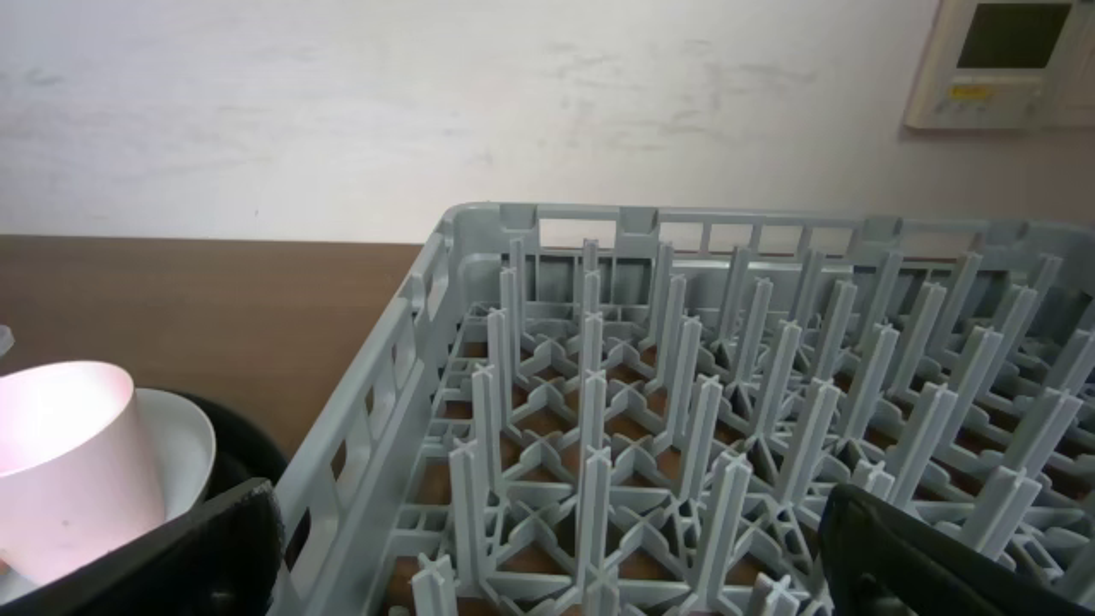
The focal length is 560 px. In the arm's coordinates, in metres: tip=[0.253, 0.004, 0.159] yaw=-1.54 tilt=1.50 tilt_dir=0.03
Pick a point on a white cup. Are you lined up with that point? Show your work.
White cup: pixel (81, 495)
Going straight down, the gripper lands: below the image
Error right in the image ≈ -0.206 m
Error up in the image ≈ 0.106 m
Image right, in the arm's axes = (cos(yaw), sin(yaw)) = (cos(-1.54), sin(-1.54)) = (0.031, -1.000)
Image up, in the arm's axes = (-sin(yaw), cos(yaw)) = (1.000, 0.031)
Move = error right × image right + error up × image up = -0.206 × (0.031, -1.000) + 0.106 × (1.000, 0.031) = (0.100, 0.209) m
Goal = tip + move = (0.253, 0.004) + (0.100, 0.209) = (0.353, 0.213) m
Distance to move = √(0.100² + 0.209²) = 0.232 m
Lined up (within 0.02 m)? 0.232 ≥ 0.02, so no
